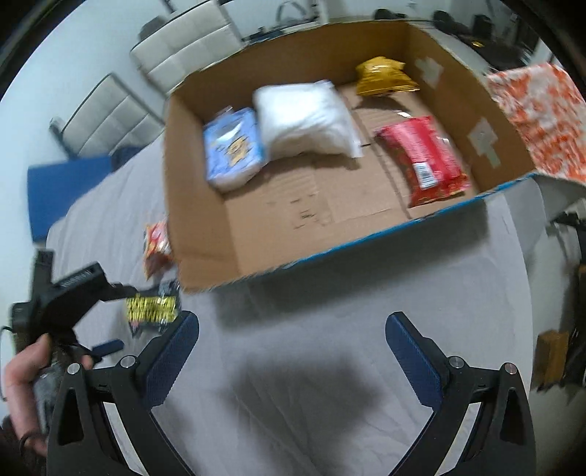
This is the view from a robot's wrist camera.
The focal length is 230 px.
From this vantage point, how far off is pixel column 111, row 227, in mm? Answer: around 347 mm
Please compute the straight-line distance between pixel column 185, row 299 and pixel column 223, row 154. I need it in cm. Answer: around 20 cm
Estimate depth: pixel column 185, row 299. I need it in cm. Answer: around 28 cm
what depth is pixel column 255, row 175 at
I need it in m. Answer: around 0.28 m
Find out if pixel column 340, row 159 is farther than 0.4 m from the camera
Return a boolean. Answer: false
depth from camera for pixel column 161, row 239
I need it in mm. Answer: around 255 mm
